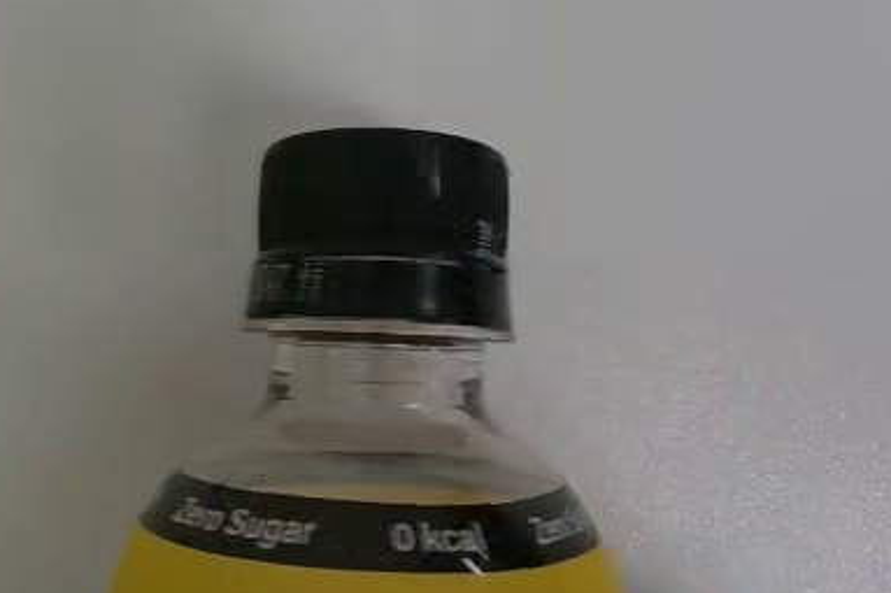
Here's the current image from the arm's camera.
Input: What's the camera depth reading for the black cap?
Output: Looks like 10 centimeters.
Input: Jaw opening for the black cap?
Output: 3 centimeters wide.
